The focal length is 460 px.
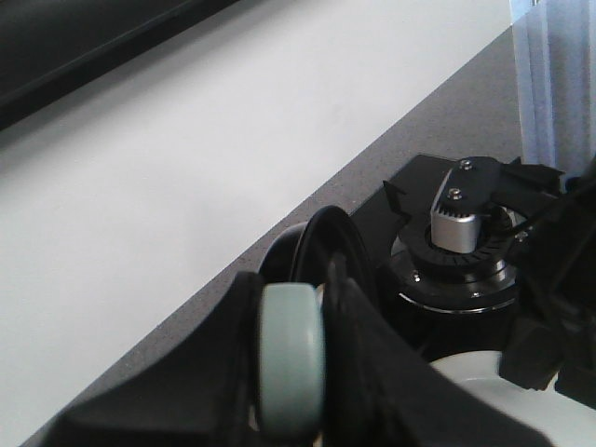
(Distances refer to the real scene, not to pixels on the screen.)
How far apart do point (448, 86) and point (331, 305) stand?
0.866 meters

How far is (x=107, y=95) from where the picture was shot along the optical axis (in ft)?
1.603

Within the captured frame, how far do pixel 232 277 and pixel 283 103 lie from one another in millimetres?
254

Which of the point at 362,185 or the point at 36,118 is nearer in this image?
the point at 36,118

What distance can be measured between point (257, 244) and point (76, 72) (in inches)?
13.85

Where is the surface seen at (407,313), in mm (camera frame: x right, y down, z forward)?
(114, 116, 482)

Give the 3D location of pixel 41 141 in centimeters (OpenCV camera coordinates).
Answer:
(-25.6, -6.2, 45.9)

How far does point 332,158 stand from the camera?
2.438ft

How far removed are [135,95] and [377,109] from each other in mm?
417

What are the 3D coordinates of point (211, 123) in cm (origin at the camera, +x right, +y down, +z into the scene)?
(-11.0, -10.1, 58.0)

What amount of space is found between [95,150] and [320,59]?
13.42 inches

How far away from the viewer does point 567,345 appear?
227mm

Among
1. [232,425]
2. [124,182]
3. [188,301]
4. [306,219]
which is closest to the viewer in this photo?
[232,425]

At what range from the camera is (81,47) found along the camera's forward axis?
403 millimetres

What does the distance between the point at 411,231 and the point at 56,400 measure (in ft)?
1.531

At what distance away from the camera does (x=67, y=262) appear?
511 mm

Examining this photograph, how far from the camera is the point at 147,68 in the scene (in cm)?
50.8

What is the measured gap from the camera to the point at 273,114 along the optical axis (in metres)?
0.639

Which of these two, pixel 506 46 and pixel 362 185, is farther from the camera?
pixel 506 46

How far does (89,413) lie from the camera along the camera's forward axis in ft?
0.184

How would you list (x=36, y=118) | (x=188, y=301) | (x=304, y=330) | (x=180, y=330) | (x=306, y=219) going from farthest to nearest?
(x=306, y=219) → (x=188, y=301) → (x=180, y=330) → (x=36, y=118) → (x=304, y=330)

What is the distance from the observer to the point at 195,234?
610 mm
